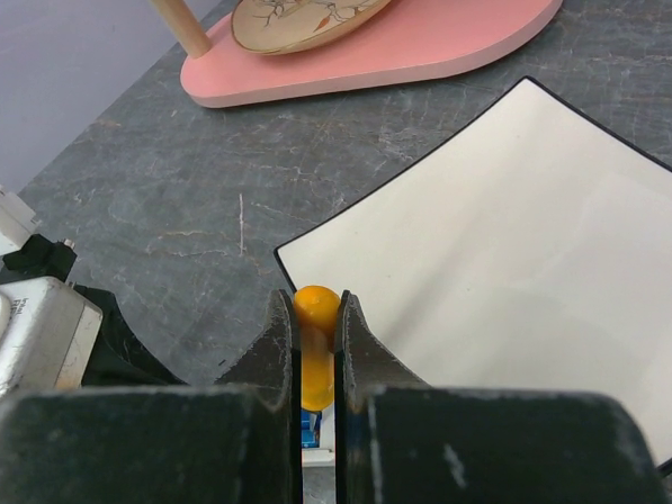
> How far is point (584, 216) from where the picture was taken?
A. 2 in B. 10 in C. 1 in D. 5 in
B
> If you measured from the camera, would point (23, 70) or point (477, 278) be closer?
A. point (23, 70) B. point (477, 278)
B
> how far is point (28, 66) from point (41, 263) in real life
A. 74 in B. 23 in C. 41 in
B
> Okay, point (28, 66) versus point (41, 263): which one's closer to the camera?
A. point (28, 66) B. point (41, 263)
B
> How far from point (477, 278) is point (584, 216)?
A. 8 in B. 3 in C. 5 in D. 2 in
B
> Point (481, 280) and point (60, 460): which one is nearer to the camera?
A. point (60, 460) B. point (481, 280)
A
